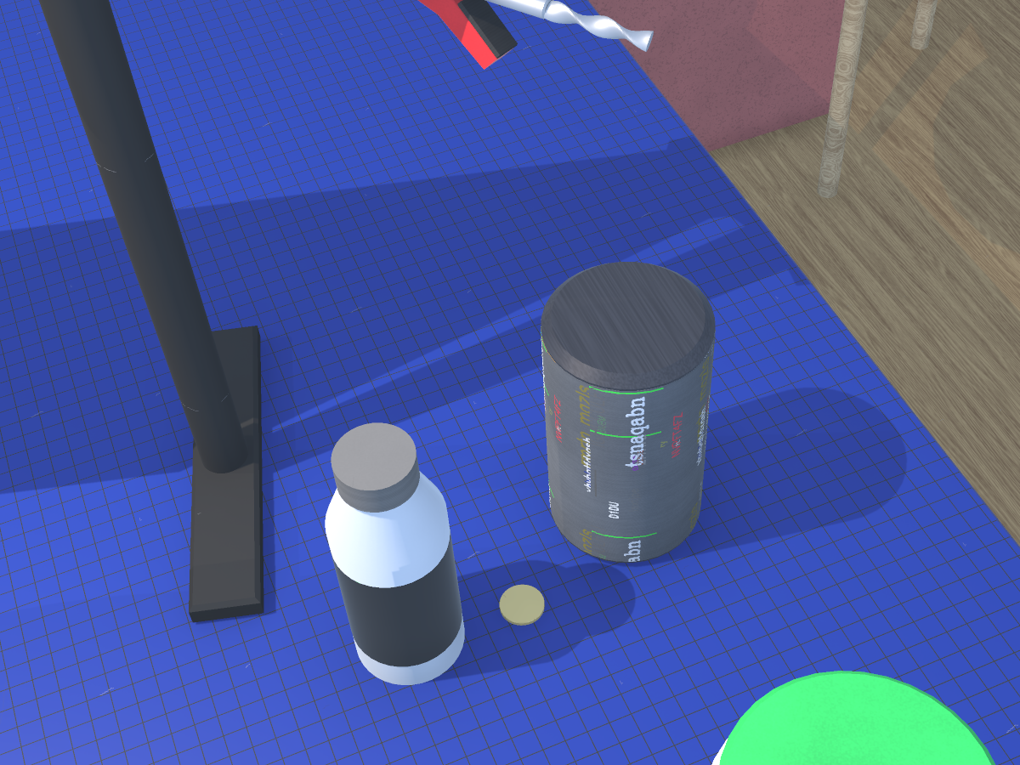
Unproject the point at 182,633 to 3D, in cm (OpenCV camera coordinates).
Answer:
(-13.8, 10.5, 60.2)

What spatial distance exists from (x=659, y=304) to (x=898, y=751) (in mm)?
199

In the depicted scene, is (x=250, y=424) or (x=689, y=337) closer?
(x=689, y=337)

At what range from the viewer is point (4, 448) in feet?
2.21

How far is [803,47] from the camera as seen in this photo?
6.601 feet

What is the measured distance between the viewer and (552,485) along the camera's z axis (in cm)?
60.6

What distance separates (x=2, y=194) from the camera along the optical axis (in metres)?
0.79

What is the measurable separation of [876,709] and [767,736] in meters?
0.03

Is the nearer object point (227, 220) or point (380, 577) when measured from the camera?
point (380, 577)

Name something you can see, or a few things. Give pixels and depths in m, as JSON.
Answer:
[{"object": "coin", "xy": [522, 604], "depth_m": 0.600}]

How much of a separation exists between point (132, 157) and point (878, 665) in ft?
1.14

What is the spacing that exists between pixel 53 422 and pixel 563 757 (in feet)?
0.97

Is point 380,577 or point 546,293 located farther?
point 546,293

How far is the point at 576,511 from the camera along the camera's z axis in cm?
59.3

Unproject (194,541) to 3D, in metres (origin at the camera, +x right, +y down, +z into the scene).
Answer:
(-0.136, 0.069, 0.617)

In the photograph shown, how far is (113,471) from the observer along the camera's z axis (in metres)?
0.66

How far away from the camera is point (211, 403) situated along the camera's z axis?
1.987ft

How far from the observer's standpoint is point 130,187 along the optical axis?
1.681 ft
